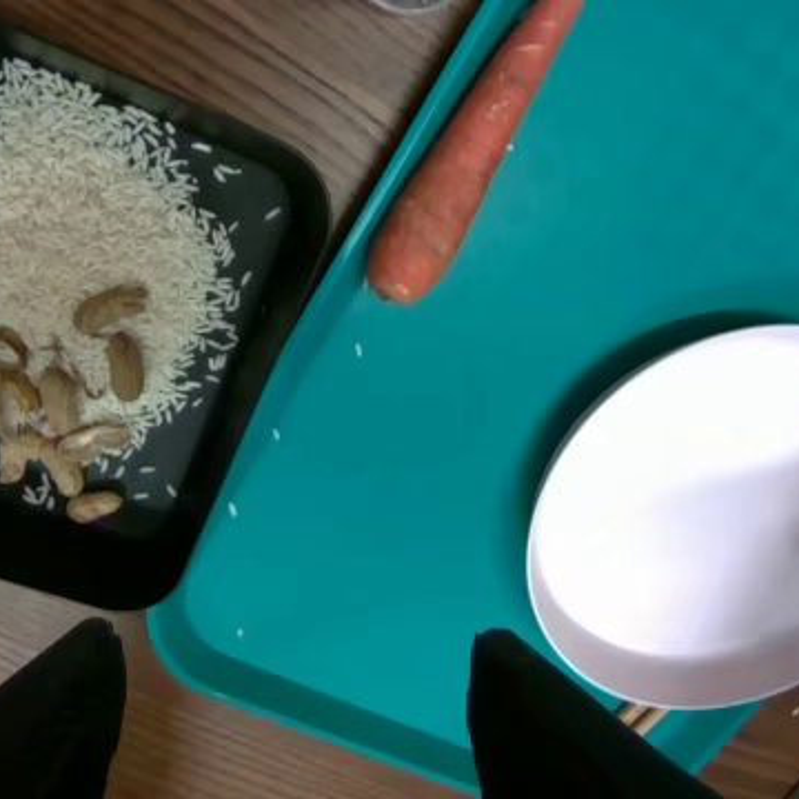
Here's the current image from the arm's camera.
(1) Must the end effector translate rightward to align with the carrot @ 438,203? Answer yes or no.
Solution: Yes.
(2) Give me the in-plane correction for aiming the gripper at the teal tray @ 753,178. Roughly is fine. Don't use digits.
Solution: Right: one hundred seventy-eight millimetres / up: twenty-seven millimetres.
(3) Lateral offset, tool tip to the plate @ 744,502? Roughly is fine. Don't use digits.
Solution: Right: two hundred seven millimetres.
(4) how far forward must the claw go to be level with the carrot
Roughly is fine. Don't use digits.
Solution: One hundred eighty-six millimetres.
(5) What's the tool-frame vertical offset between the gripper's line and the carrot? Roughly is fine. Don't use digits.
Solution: Up: twenty-four millimetres.
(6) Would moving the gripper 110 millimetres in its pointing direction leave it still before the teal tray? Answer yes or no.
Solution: Yes.
